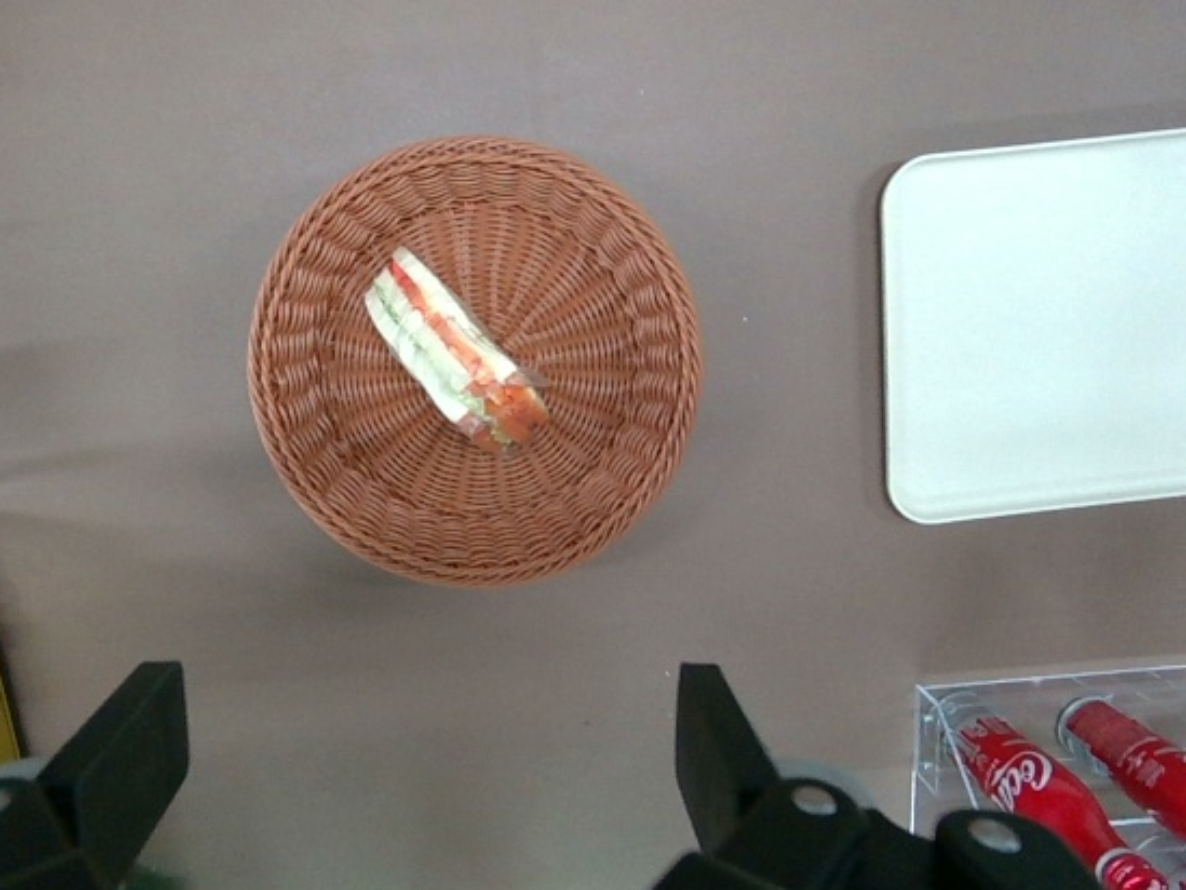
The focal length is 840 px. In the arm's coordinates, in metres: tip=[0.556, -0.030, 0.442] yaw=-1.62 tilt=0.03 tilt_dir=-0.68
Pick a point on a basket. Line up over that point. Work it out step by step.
Basket: pixel (573, 284)
Spot straight below the gripper: (466, 424)
Offset right in the image ≈ 0.072 m
Offset up in the image ≈ 0.077 m
Image right, in the arm's axes = (cos(yaw), sin(yaw)) = (cos(-1.62), sin(-1.62)) = (-0.049, -0.999)
Image up, in the arm's axes = (-sin(yaw), cos(yaw)) = (0.999, -0.049)
Move = offset right × image right + offset up × image up = 0.072 × (-0.049, -0.999) + 0.077 × (0.999, -0.049) = (0.073, -0.076) m
Target = tip + move = (0.556, -0.030) + (0.073, -0.076) = (0.629, -0.106) m
Distance to move = √(0.073² + (-0.076)²) = 0.105 m
Lined up before moving (within 0.02 m)? 0.105 ≥ 0.02, so no
